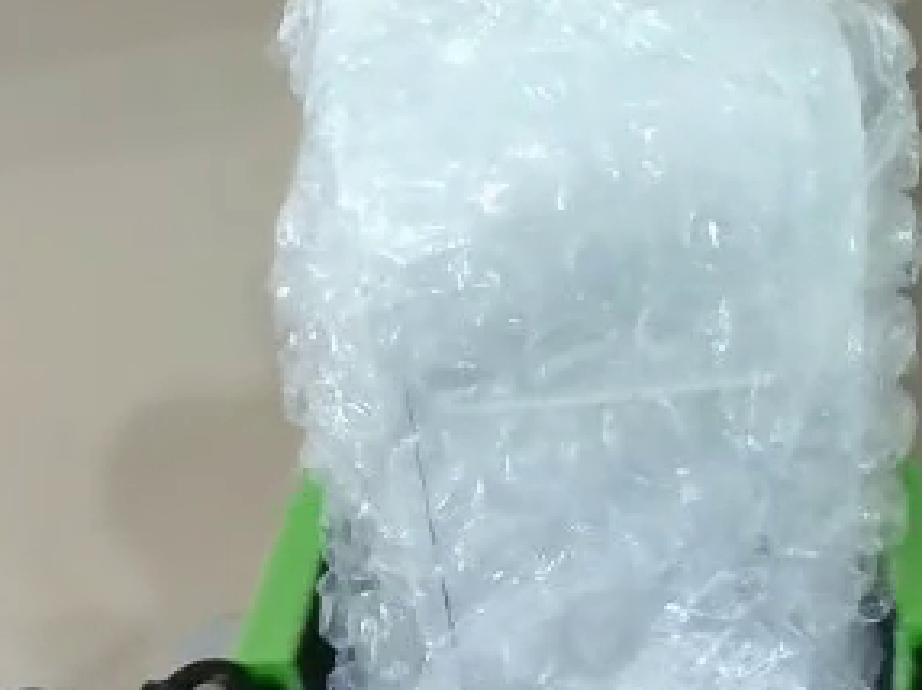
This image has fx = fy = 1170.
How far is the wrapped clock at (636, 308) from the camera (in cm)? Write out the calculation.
Physical size ≈ 5.9 cm
Endpoints: (280, 319), (911, 301)
Apparent size = √((911 − 280)² + (319 − 301)²) = 631 px
Depth = focal length × physical size / apparent size = 1170 × 5.9 / 631 = 10.9 cm
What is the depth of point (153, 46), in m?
0.193
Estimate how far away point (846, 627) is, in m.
0.114
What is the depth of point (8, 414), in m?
0.232
